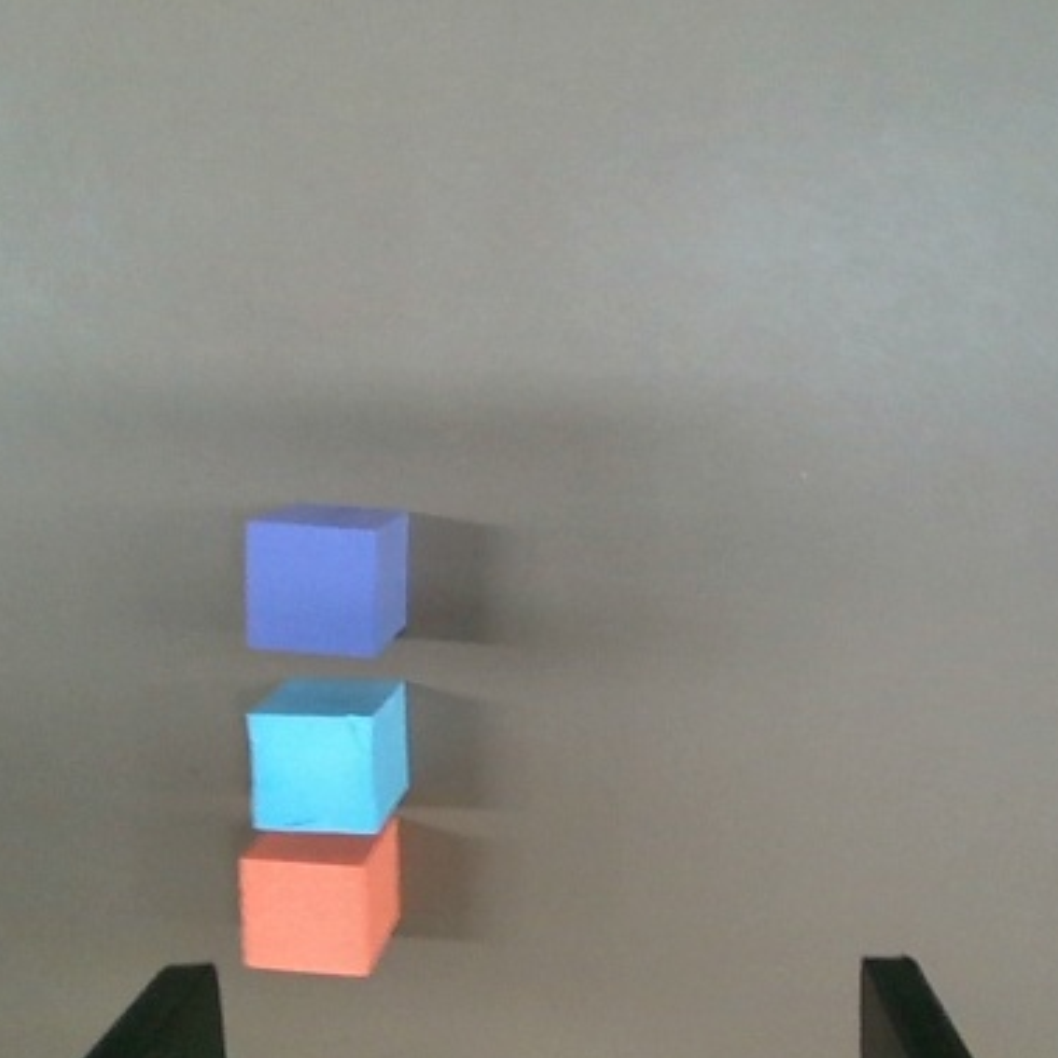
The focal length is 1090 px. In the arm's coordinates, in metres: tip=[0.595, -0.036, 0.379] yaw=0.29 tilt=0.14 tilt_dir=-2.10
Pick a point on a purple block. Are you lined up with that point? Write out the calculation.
Purple block: pixel (323, 563)
Where the gripper would land: (663, 542)
Offset right in the picture ≈ -0.150 m
Offset up in the picture ≈ 0.000 m
Picture right, in the arm's axes = (cos(yaw), sin(yaw)) = (cos(0.29), sin(0.29)) = (0.958, 0.286)
Picture up, in the arm's axes = (-sin(yaw), cos(yaw)) = (-0.286, 0.958)
Move = offset right × picture right + offset up × picture up = -0.150 × (0.958, 0.286) + 0.000 × (-0.286, 0.958) = (-0.144, -0.043) m
Goal = tip + move = (0.595, -0.036) + (-0.144, -0.043) = (0.451, -0.079) m
Distance to move = √((-0.144)² + (-0.043)²) = 0.150 m
Lined up (within 0.02 m)? 0.150 ≥ 0.02, so no
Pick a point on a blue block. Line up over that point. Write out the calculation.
Blue block: pixel (331, 740)
Where the gripper would land: (663, 542)
Offset right in the picture ≈ -0.154 m
Offset up in the picture ≈ -0.086 m
Picture right, in the arm's axes = (cos(yaw), sin(yaw)) = (cos(0.29), sin(0.29)) = (0.958, 0.286)
Picture up, in the arm's axes = (-sin(yaw), cos(yaw)) = (-0.286, 0.958)
Move = offset right × picture right + offset up × picture up = -0.154 × (0.958, 0.286) + (-0.086) × (-0.286, 0.958) = (-0.123, -0.126) m
Goal = tip + move = (0.595, -0.036) + (-0.123, -0.126) = (0.472, -0.162) m
Distance to move = √((-0.123)² + (-0.126)²) = 0.176 m
Lined up already (within 0.02 m)? 0.176 ≥ 0.02, so no
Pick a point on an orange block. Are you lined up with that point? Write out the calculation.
Orange block: pixel (317, 894)
Where the gripper would land: (663, 542)
Offset right in the picture ≈ -0.168 m
Offset up in the picture ≈ -0.168 m
Picture right, in the arm's axes = (cos(yaw), sin(yaw)) = (cos(0.29), sin(0.29)) = (0.958, 0.286)
Picture up, in the arm's axes = (-sin(yaw), cos(yaw)) = (-0.286, 0.958)
Move = offset right × picture right + offset up × picture up = -0.168 × (0.958, 0.286) + (-0.168) × (-0.286, 0.958) = (-0.113, -0.209) m
Goal = tip + move = (0.595, -0.036) + (-0.113, -0.209) = (0.482, -0.245) m
Distance to move = √((-0.113)² + (-0.209)²) = 0.238 m
Lined up (within 0.02 m)? 0.238 ≥ 0.02, so no
